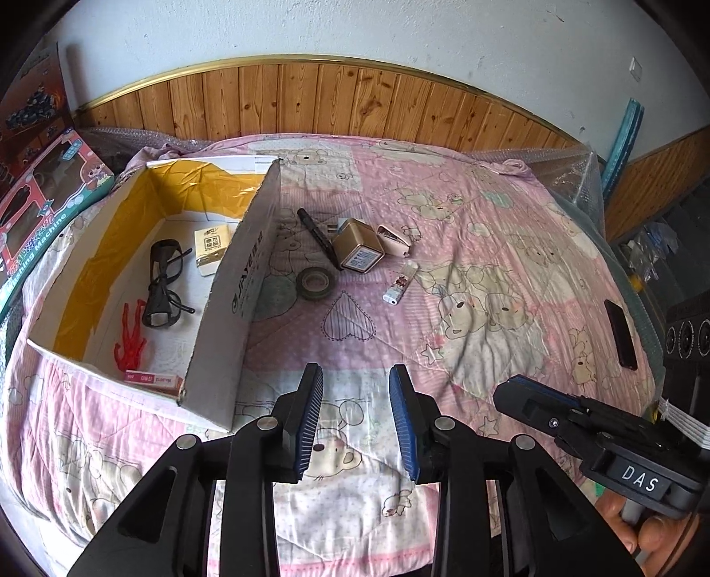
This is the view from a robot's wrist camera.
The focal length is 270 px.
true distance the cardboard box seen at 173,199 to the pink bed quilt seen at 509,291: 54.6 cm
the green tape roll width estimate: 4.9 cm
depth reading for the green tape roll: 33.7 cm
